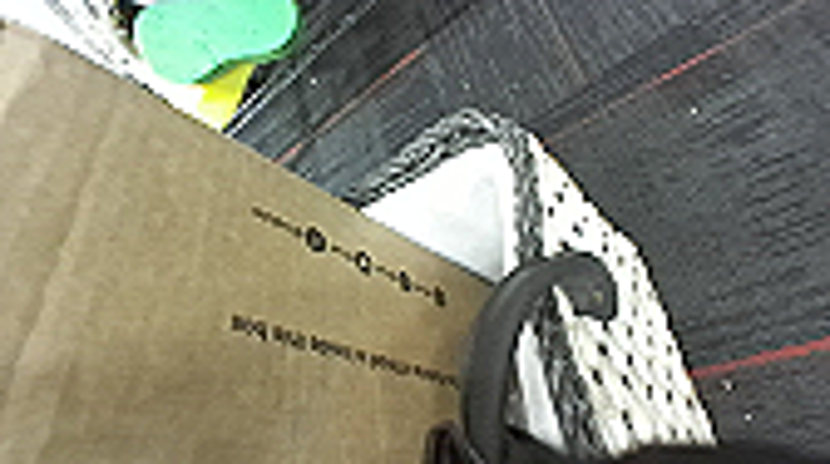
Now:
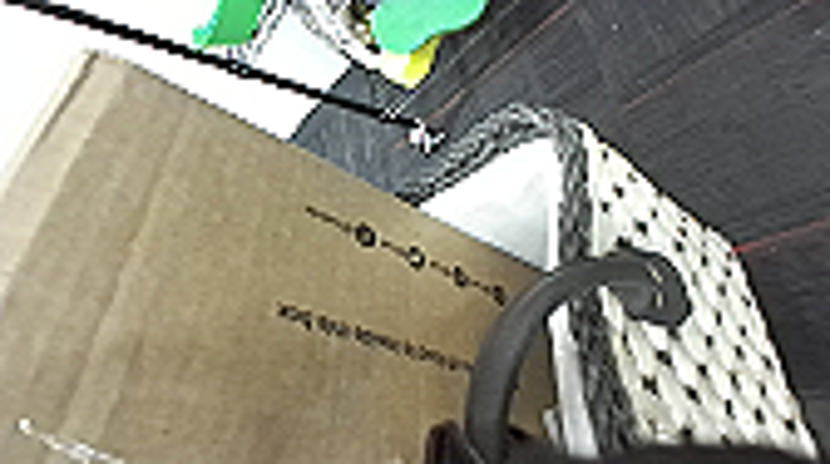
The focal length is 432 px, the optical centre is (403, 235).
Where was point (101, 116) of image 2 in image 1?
[12, 95]
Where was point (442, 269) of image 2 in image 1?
[388, 274]
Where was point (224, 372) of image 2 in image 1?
[175, 394]
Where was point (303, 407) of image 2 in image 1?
[263, 425]
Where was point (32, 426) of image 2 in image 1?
out of view
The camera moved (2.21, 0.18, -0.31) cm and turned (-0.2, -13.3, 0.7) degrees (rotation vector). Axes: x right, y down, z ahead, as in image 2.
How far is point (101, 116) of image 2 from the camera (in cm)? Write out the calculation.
In image 1: (12, 95)
Lens distortion: small
With the camera's turn undone = (12, 95) rotated by (0.2, 13.3, -0.7) degrees = (163, 119)
Parallax in x = 163 − 101 = 62 px
Pixels from centre = 163 − 403 = -240 px
Depth = (focal length × move right − pixels from centre × move ahead) ÷ parallax = (432 × 2.21 − (-240) × (-0.31)) ÷ 62 = (954.72 − 74.4) ÷ 62 = 880.32 ÷ 62 = 14.2 cm
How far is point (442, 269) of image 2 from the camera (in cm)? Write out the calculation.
In image 1: (388, 274)
Lens distortion: small
With the camera's turn undone = (388, 274) rotated by (0.2, 13.3, -0.7) degrees = (490, 273)
Parallax in x = 490 − 442 = 48 px
Pixels from centre = 490 − 403 = 87 px
Depth = (focal length × move right − pixels from centre × move ahead) ÷ parallax = (432 × 2.21 − 87 × (-0.31)) ÷ 48 = (954.72 − (-26.97)) ÷ 48 = 981.69 ÷ 48 = 20.5 cm
